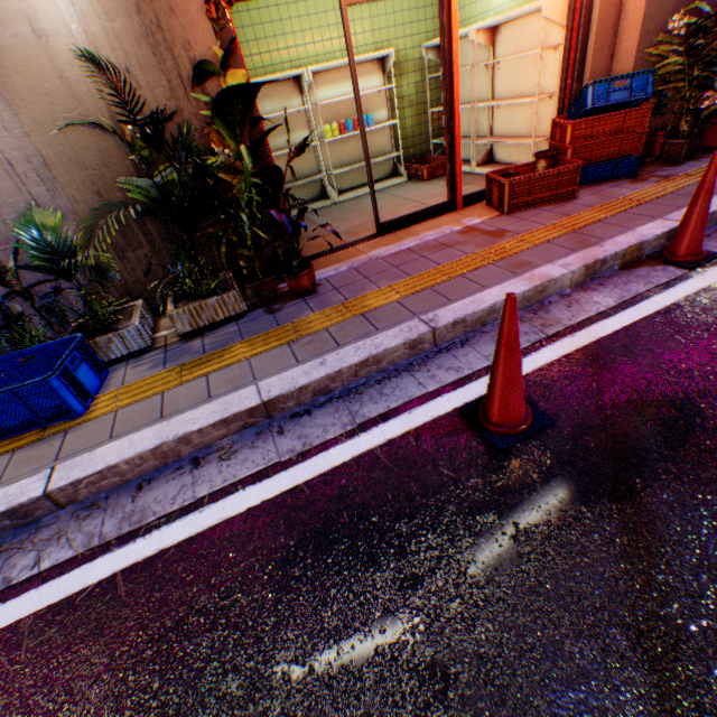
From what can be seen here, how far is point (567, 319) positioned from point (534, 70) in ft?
14.8

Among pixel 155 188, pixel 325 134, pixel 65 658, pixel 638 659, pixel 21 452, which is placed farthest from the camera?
pixel 325 134

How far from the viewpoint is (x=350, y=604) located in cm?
157

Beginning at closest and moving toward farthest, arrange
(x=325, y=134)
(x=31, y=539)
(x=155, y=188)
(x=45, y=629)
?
(x=45, y=629) → (x=31, y=539) → (x=155, y=188) → (x=325, y=134)

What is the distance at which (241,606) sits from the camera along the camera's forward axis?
1.65m

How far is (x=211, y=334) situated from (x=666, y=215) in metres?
4.62

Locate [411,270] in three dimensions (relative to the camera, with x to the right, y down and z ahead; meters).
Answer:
(0.55, -0.91, 3.69)

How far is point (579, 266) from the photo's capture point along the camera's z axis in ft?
10.2

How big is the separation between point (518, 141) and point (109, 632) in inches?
274

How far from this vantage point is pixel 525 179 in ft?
13.9

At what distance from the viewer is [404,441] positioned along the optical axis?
2.22 m

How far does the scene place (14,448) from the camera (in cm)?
258

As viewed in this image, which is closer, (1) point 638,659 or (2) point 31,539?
(1) point 638,659

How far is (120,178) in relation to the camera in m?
3.14

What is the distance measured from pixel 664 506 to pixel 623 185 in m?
4.45

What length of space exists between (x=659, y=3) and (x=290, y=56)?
16.2ft

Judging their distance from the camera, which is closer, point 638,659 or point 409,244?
point 638,659

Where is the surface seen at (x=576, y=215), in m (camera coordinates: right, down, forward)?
(2.42, -1.59, 3.98)

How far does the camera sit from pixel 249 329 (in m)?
3.35

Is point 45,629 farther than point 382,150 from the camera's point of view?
No

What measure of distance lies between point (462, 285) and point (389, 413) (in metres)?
1.50

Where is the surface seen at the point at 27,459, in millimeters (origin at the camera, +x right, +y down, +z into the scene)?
(-2271, 695, 2459)

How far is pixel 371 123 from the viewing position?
6297mm
